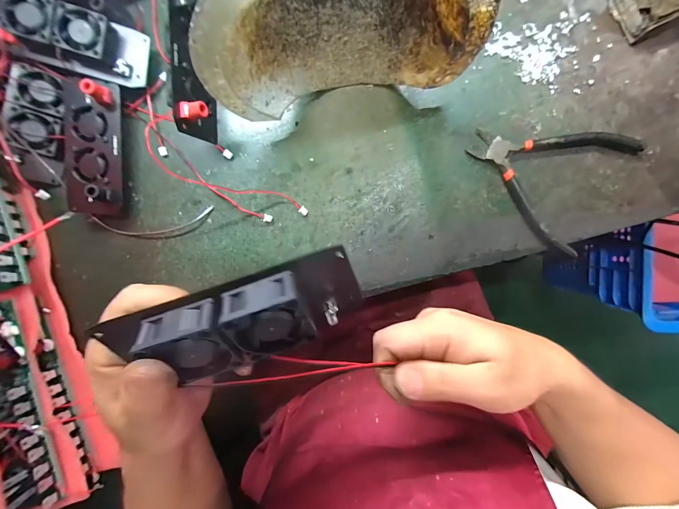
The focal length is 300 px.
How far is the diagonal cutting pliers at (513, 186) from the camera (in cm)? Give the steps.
Edge pixels: (466, 151), (643, 151)
Actual span parallel to the image plane ≈ 17.6 cm
Span in the image = 643 - 466 = 177 px
Distance from the camera = focal length · actual span / span in the image = 300 · 17.6 / 177 = 29.8 cm
